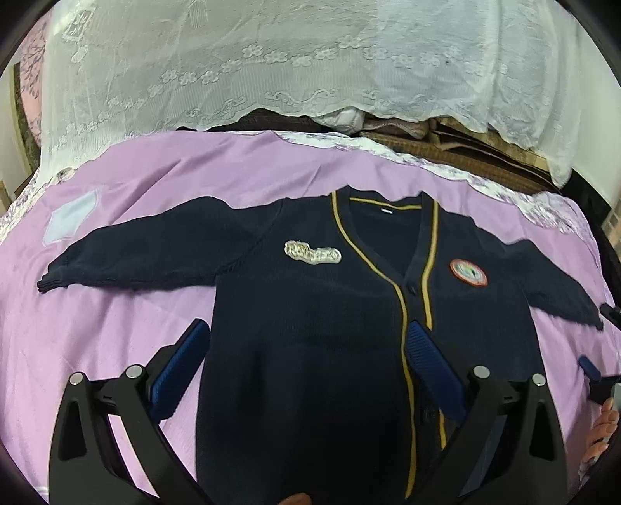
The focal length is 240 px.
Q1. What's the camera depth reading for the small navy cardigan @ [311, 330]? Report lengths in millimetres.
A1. 175

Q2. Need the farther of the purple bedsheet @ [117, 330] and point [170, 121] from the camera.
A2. point [170, 121]

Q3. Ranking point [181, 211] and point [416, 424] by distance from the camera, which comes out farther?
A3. point [181, 211]

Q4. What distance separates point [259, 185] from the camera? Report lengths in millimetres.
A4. 327

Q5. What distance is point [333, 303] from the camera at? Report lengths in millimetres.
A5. 189

